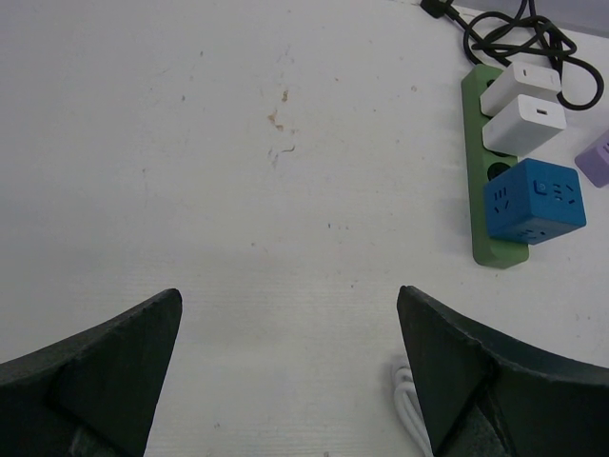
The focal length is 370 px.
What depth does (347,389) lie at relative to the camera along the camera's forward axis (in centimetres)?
32.3

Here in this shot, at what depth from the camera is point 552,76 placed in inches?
15.08

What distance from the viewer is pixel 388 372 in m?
0.335

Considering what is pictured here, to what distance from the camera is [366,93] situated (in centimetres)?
43.3

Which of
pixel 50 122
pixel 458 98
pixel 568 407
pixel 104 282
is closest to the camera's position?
pixel 568 407

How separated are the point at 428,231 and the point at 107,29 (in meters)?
0.402

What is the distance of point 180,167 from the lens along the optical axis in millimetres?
356

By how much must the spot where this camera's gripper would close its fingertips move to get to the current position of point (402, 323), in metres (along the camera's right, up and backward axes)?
(0.043, -0.011, 0.007)

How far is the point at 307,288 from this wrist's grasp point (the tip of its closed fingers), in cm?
19.8

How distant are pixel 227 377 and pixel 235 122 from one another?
247 millimetres

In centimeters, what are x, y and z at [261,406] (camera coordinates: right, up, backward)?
(-4.1, -14.4, -30.4)

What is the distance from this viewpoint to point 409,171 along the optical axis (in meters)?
0.410

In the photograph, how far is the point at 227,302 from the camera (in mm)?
326

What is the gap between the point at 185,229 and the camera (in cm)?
33.8

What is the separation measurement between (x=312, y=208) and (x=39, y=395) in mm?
312

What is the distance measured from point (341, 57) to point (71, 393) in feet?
1.467

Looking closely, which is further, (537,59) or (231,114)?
(537,59)

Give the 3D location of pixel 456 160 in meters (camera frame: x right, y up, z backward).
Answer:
(0.169, 0.083, -0.429)

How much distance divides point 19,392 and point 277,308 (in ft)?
0.895

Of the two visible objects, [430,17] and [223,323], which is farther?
[430,17]

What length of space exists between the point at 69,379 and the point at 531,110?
0.417 m

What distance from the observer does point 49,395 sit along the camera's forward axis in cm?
7.1

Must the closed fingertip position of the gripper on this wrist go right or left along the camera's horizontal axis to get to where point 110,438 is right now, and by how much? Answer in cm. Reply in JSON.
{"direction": "left", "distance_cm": 4.3}

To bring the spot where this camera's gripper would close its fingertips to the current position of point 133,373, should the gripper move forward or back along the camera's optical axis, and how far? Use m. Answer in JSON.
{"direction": "back", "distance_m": 0.043}

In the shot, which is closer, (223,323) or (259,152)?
(223,323)

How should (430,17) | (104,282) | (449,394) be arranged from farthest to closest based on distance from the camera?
(430,17), (104,282), (449,394)

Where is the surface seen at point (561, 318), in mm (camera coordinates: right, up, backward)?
(268, -93, -391)
